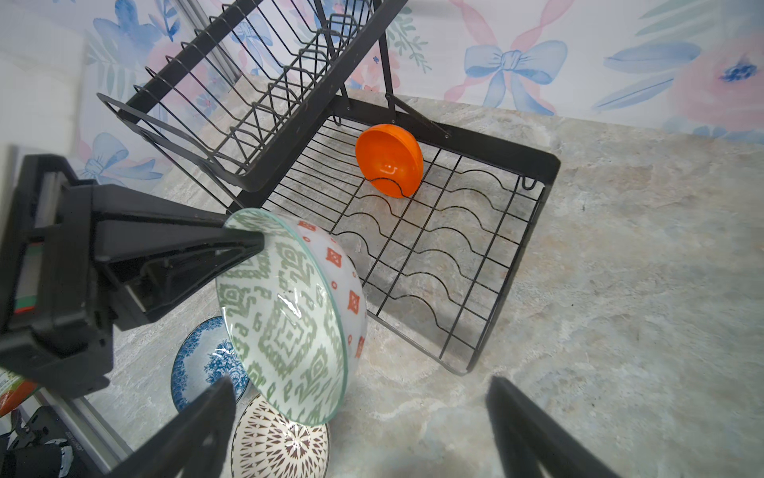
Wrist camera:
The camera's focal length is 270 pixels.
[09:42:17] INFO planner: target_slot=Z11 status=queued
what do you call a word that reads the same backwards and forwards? A palindrome
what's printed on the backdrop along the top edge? It has pastel flowers, leaves and ribbon bows.
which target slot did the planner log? The planner logged target slot Z11.
From the tips of the fingers, how far is it to the dish rack at (496, 142) (inches)? Tell me briefly. 15.1 in in a straight line.
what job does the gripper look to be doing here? It seems to be moving a bowl to or from a dish rack.
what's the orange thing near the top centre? A small orange bowl
